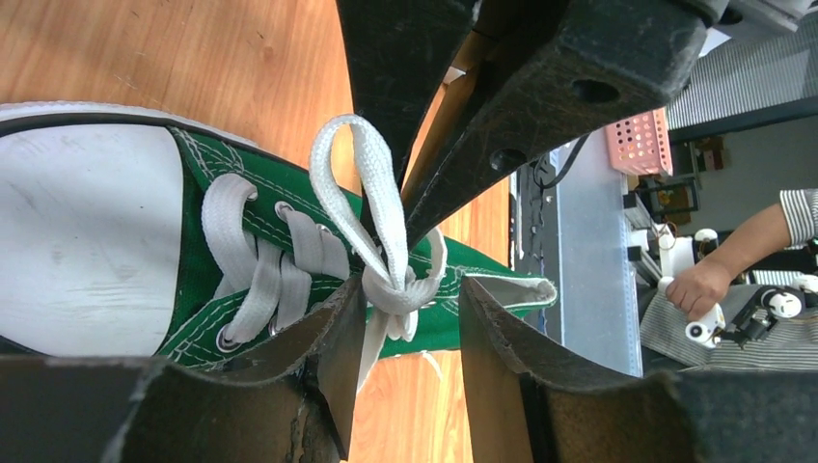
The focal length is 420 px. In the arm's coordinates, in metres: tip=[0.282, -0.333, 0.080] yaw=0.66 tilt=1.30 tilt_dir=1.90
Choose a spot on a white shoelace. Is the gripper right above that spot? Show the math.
White shoelace: pixel (262, 270)
Spot straight below the gripper: (294, 296)
Gap right in the image ≈ -0.045 m
Gap up in the image ≈ 0.001 m
Image right, in the arm's axes = (cos(yaw), sin(yaw)) = (cos(0.66), sin(0.66)) = (0.790, 0.613)
Image up, in the arm's axes = (-sin(yaw), cos(yaw)) = (-0.613, 0.790)
Move = gap right · image right + gap up · image up = -0.045 · (0.790, 0.613) + 0.001 · (-0.613, 0.790) = (-0.036, -0.027) m
Target = tip + move = (0.282, -0.333) + (-0.036, -0.027) = (0.246, -0.360) m
Distance to move = √((-0.036)² + (-0.027)²) = 0.045 m
Lined up (within 0.02 m)? 0.045 ≥ 0.02, so no
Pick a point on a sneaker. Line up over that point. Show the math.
Sneaker: pixel (177, 246)
Spot straight below the gripper: (294, 296)
Gap right in the image ≈ -0.070 m
Gap up in the image ≈ 0.005 m
Image right, in the arm's axes = (cos(yaw), sin(yaw)) = (cos(0.66), sin(0.66)) = (0.790, 0.613)
Image up, in the arm's axes = (-sin(yaw), cos(yaw)) = (-0.613, 0.790)
Move = gap right · image right + gap up · image up = -0.070 · (0.790, 0.613) + 0.005 · (-0.613, 0.790) = (-0.058, -0.039) m
Target = tip + move = (0.282, -0.333) + (-0.058, -0.039) = (0.224, -0.372) m
Distance to move = √((-0.058)² + (-0.039)²) = 0.070 m
Lined up before the move (within 0.02 m)? 0.070 ≥ 0.02, so no
